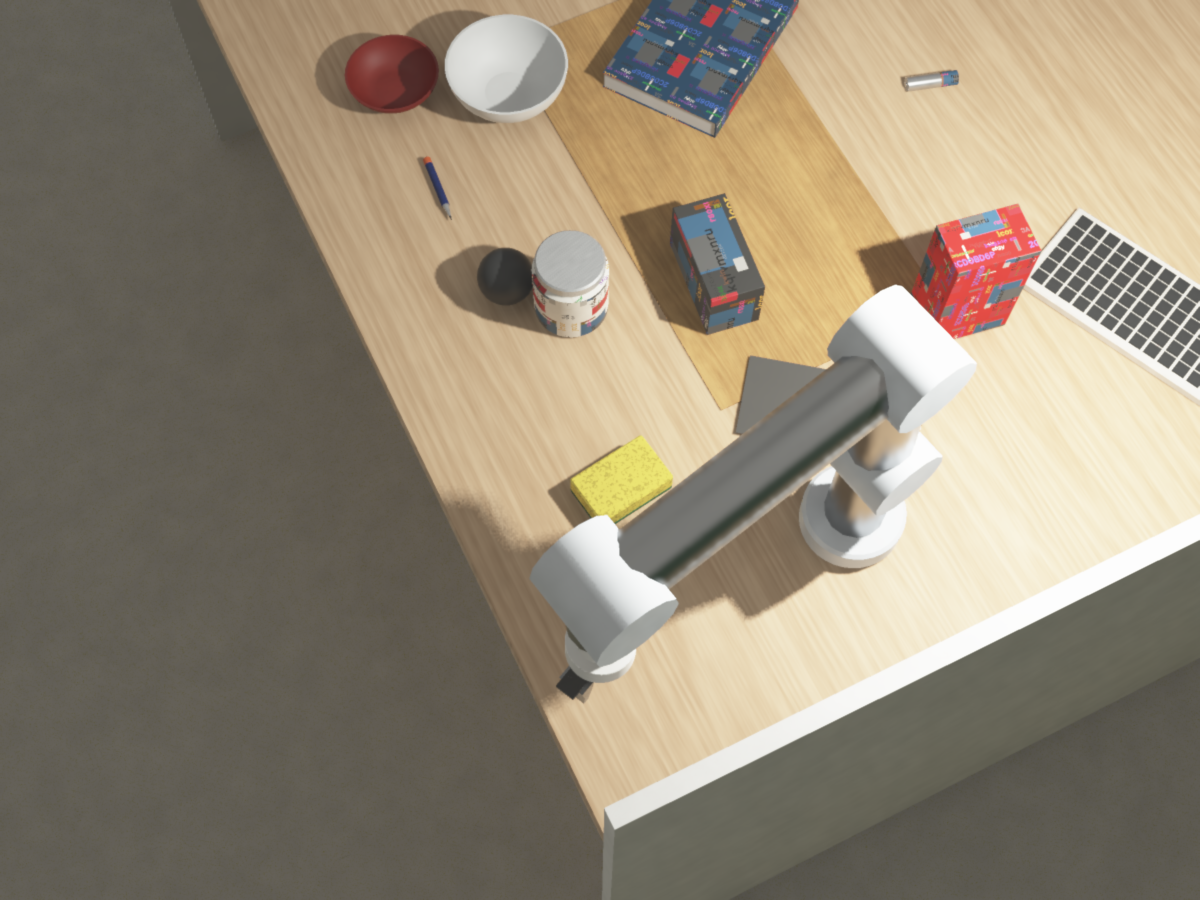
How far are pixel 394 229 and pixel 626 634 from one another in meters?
0.772

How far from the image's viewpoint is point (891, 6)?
1997 millimetres

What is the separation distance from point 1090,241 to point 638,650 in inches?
28.75

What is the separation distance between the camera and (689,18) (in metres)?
1.950

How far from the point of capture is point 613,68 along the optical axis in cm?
191.8

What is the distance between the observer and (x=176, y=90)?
2.884 metres

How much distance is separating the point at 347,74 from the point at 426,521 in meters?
0.850

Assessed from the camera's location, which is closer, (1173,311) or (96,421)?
(1173,311)

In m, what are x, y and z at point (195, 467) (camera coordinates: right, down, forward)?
(-0.668, 0.029, 2.573)

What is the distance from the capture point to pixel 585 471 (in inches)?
66.82

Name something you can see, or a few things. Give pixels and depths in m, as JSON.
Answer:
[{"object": "jar", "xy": [570, 283], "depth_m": 1.707}, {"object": "bowl", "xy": [391, 73], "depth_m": 1.948}]

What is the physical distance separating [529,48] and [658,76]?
0.547 ft

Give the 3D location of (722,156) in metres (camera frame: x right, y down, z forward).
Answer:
(0.149, -0.358, 1.900)

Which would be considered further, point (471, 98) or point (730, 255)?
point (471, 98)

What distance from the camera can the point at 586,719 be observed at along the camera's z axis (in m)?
1.617

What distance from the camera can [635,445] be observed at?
5.610ft

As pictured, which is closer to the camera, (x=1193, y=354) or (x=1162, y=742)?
(x=1193, y=354)

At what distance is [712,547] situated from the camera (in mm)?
1288
